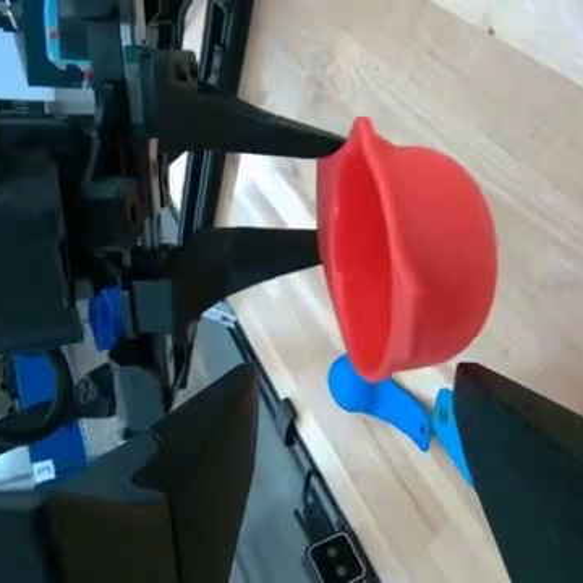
The distance separating the blue handle at (378, 399) from the fingertips is 32 centimetres.
With respect to the fingers, the red cup at (407, 232) is located on the right.
As shown by the wrist cam, the gripper reaches the red cup at (407, 232) in aim by moving up.
Looking down the gripper's axis, the fingertips are behind the red cup at (407, 232) by 1 centimetre.
